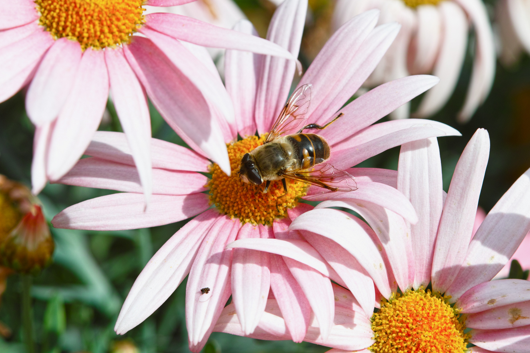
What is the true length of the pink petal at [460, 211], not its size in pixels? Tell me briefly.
Measured end to end, the pink petal at [460, 211] is approximately 2.4 cm.

